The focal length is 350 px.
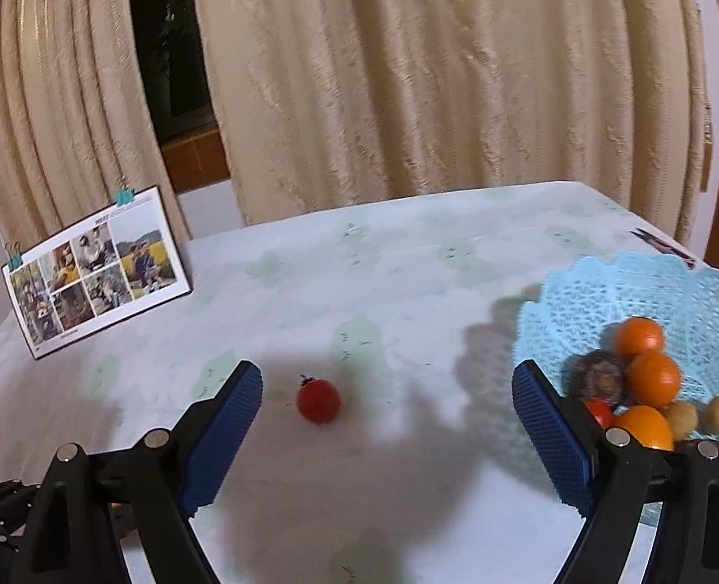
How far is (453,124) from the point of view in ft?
2.093

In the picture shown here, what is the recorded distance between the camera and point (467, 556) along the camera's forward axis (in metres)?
0.131

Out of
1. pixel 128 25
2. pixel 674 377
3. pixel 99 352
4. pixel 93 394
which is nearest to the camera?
pixel 674 377

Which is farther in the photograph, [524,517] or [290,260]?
[290,260]

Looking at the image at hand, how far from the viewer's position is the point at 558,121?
61.7 cm

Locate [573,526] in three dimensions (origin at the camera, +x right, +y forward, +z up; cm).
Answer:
(10.4, 12.5, -12.1)

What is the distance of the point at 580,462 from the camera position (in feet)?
0.203

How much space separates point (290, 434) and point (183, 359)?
150 millimetres

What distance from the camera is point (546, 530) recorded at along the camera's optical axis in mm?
129

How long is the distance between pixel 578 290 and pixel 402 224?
26.8cm

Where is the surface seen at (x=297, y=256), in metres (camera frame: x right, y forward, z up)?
(-0.076, 0.428, 0.043)

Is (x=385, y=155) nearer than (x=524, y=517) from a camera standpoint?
No

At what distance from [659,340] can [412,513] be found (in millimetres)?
189

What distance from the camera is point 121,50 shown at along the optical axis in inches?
18.14

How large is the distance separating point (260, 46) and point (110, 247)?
455 millimetres

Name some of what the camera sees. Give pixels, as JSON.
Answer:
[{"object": "beige curtains", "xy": [417, 54]}]

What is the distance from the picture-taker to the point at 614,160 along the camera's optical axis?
0.623m

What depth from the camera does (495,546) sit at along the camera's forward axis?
131 mm
